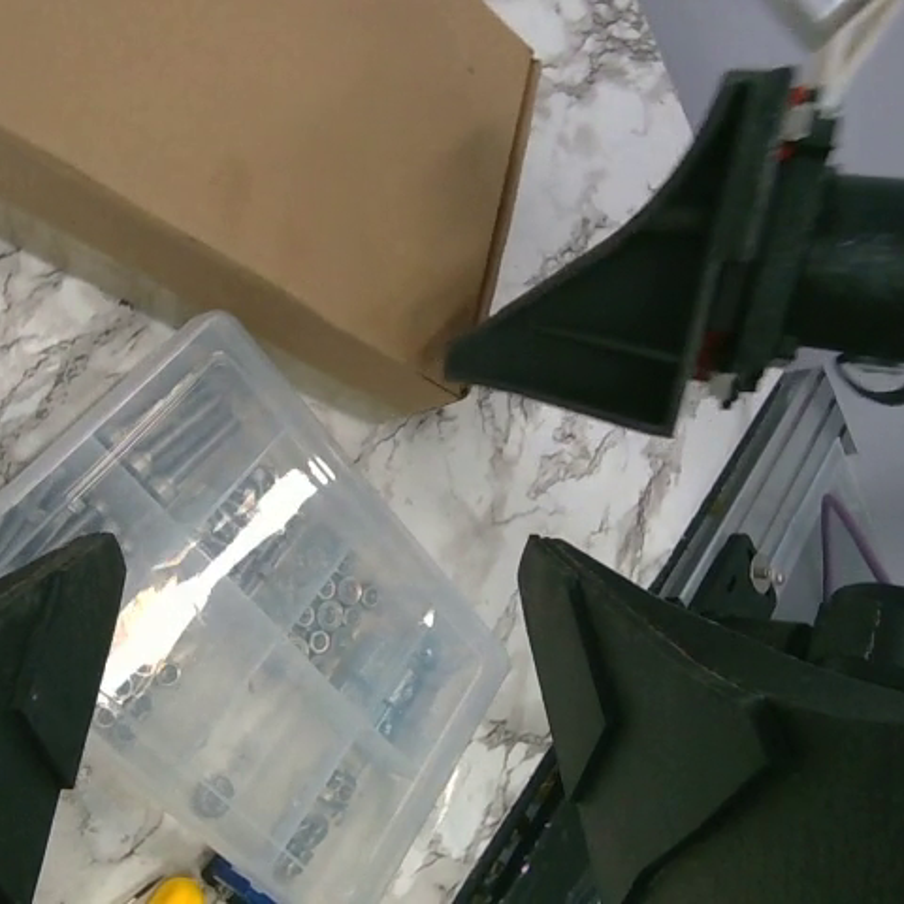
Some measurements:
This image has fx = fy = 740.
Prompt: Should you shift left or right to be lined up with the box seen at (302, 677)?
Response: left

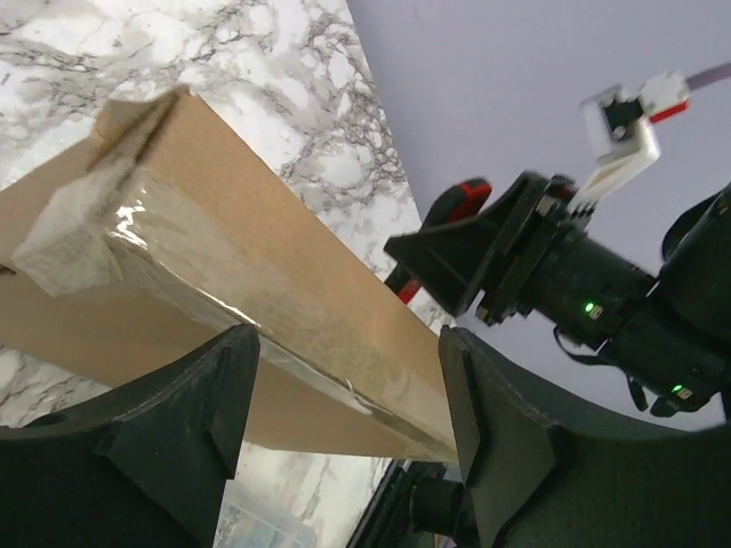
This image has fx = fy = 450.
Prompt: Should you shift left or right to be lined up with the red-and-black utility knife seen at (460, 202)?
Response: right

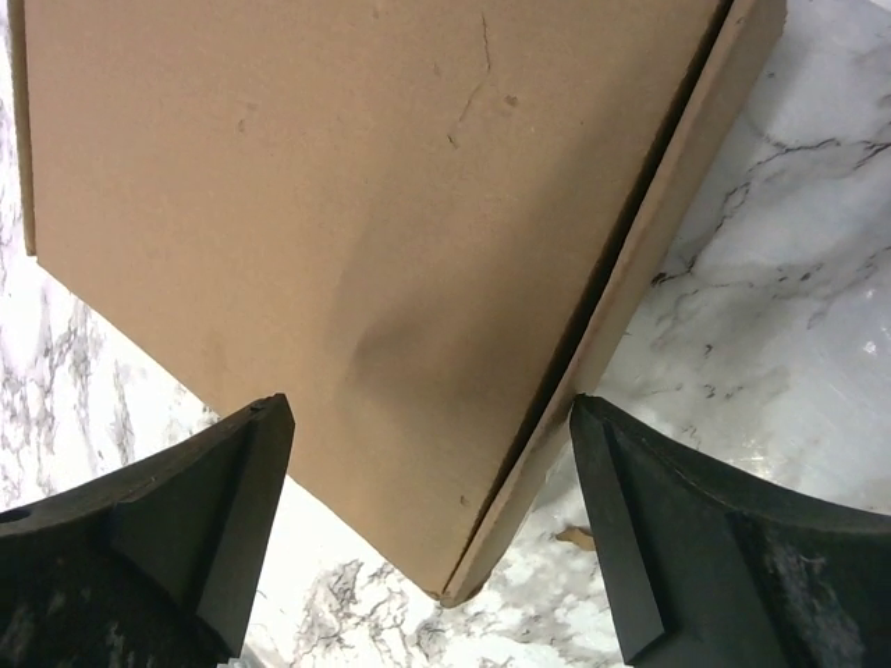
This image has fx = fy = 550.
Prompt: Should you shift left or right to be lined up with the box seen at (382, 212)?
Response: left

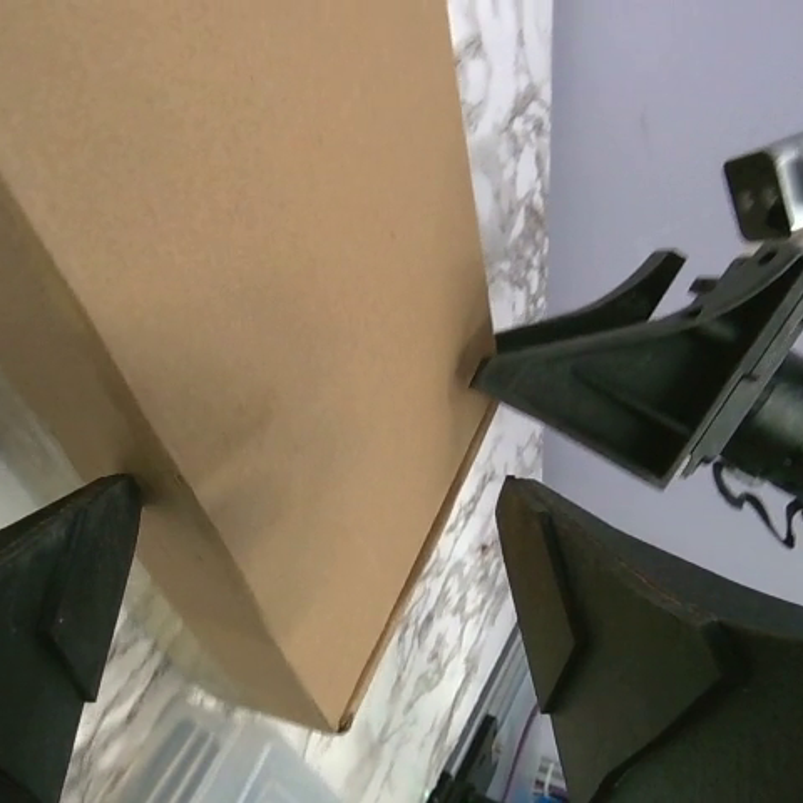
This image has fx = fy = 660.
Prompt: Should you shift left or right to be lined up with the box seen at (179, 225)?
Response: left

